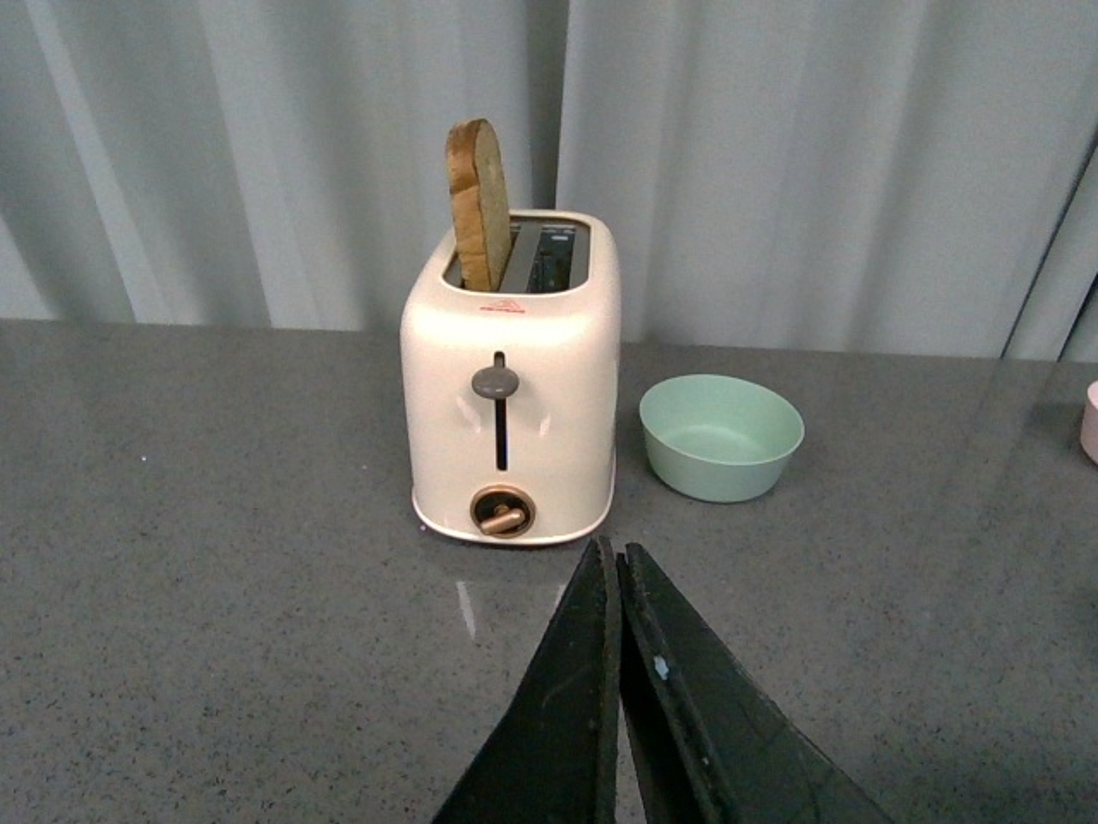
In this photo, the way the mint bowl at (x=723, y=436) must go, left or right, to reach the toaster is left.
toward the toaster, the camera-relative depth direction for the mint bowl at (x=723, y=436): closer
